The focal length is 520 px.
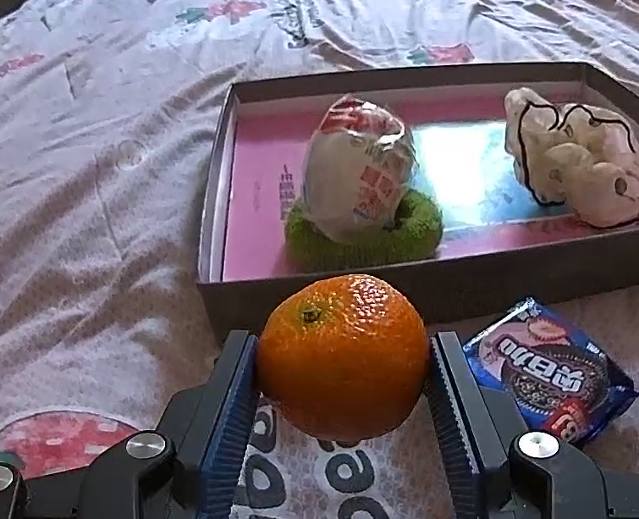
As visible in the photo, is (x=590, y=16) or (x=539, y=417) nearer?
(x=539, y=417)

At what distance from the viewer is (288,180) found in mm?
321

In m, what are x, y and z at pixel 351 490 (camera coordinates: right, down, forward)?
(0.010, 0.080, 0.168)

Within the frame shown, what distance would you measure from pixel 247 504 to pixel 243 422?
0.08 meters

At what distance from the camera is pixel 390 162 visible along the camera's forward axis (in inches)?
8.98

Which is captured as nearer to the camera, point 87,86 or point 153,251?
point 153,251

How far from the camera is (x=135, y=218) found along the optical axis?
0.30 m

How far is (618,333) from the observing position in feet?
0.68

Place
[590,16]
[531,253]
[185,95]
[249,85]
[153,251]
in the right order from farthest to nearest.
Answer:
[590,16] → [185,95] → [249,85] → [153,251] → [531,253]

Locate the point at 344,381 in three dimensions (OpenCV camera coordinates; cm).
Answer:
(0.5, 2.5, 10.6)

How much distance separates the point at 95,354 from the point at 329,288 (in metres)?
0.15

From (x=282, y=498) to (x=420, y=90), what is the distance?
0.32 meters

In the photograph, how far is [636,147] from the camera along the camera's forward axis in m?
0.27

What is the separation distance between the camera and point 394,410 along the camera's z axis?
110mm

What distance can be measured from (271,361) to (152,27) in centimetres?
58.4

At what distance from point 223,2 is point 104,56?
7.96 inches

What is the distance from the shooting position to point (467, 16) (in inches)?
21.89

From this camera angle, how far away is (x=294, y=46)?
0.50 m

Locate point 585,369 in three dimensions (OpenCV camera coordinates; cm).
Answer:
(9.4, 4.1, 16.7)

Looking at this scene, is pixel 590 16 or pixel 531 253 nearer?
pixel 531 253

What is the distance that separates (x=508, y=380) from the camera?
0.17m

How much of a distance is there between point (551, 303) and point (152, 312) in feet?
0.62

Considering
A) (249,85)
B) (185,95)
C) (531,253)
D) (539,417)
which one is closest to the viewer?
(539,417)
